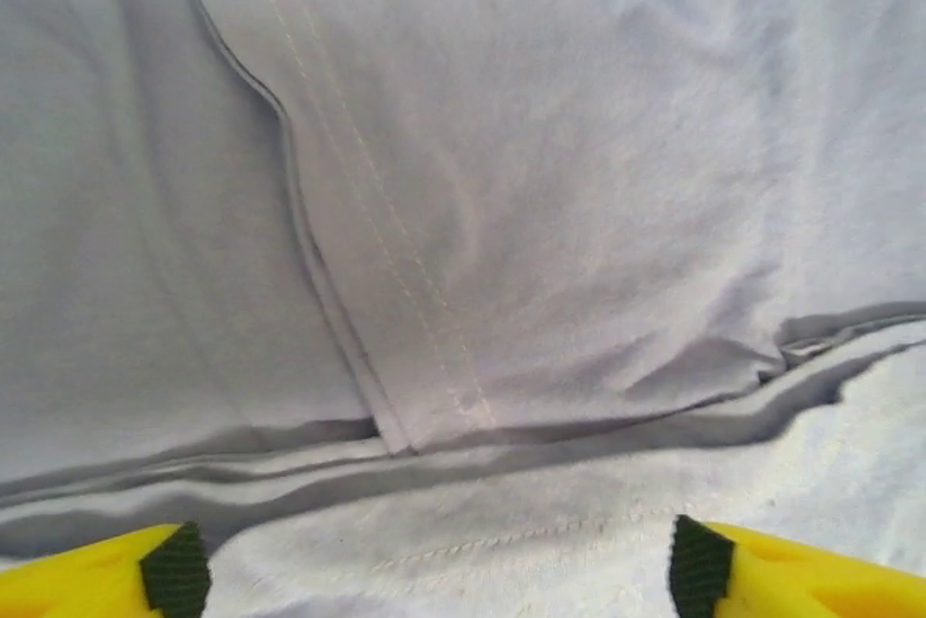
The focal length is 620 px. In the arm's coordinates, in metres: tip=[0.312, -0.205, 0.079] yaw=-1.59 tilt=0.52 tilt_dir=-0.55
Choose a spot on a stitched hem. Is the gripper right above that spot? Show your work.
Stitched hem: at (379, 264)
Going straight down, the gripper lands at: (363, 464)
Gap right in the image ~ 0.005 m
Gap up in the image ~ 0.050 m
Image right, in the arm's axes = (cos(yaw), sin(yaw)) = (cos(-1.59), sin(-1.59)) = (-0.019, -1.000)
Image up, in the arm's axes = (-sin(yaw), cos(yaw)) = (1.000, -0.019)
Move = gap right * image right + gap up * image up = 0.005 * (-0.019, -1.000) + 0.050 * (1.000, -0.019) = (0.050, -0.006) m
New position = tip + move = (0.312, -0.205) + (0.050, -0.006) = (0.362, -0.211) m
Distance to move = sqrt(0.050**2 + (-0.006)**2) = 0.050 m
Lined up (within 0.02 m)? 0.050 >= 0.02, so no
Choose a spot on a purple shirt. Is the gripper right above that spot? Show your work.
Purple shirt: at (582, 185)
Going straight down, the gripper lands at: (363, 464)
Gap right in the image ~ 0.061 m
Gap up in the image ~ 0.072 m
Image right, in the arm's axes = (cos(yaw), sin(yaw)) = (cos(-1.59), sin(-1.59)) = (-0.019, -1.000)
Image up, in the arm's axes = (-sin(yaw), cos(yaw)) = (1.000, -0.019)
Move = gap right * image right + gap up * image up = 0.061 * (-0.019, -1.000) + 0.072 * (1.000, -0.019) = (0.071, -0.062) m
New position = tip + move = (0.312, -0.205) + (0.071, -0.062) = (0.383, -0.267) m
Distance to move = sqrt(0.071**2 + (-0.062)**2) = 0.094 m
Lined up (within 0.02 m)? 0.094 >= 0.02, so no
